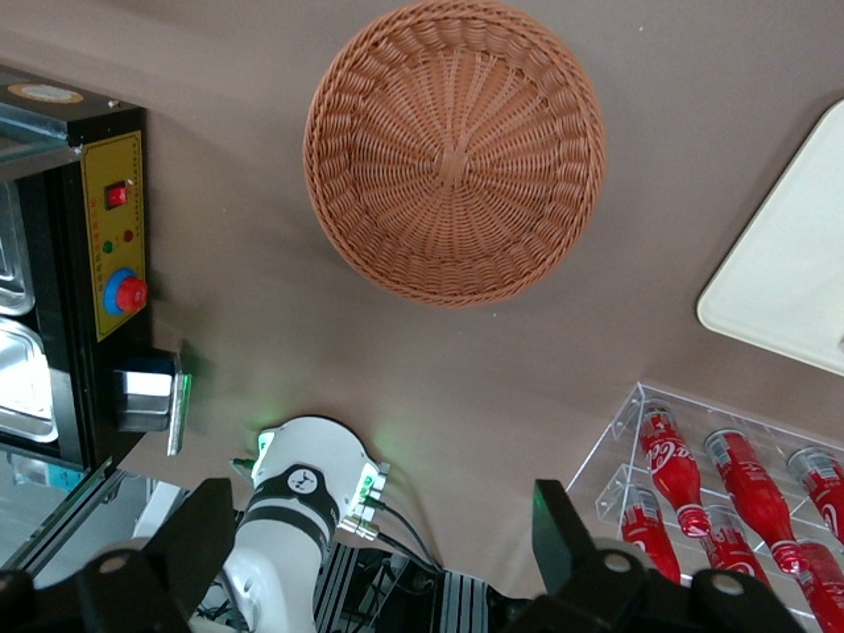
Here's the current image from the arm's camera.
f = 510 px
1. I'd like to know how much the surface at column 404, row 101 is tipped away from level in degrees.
Approximately 1°.
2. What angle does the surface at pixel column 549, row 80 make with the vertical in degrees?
Approximately 31°.
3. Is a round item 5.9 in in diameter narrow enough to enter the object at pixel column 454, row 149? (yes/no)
Yes.
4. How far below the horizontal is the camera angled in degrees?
Approximately 61°.
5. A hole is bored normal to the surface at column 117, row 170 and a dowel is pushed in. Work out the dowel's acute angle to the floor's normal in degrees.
Approximately 90°.
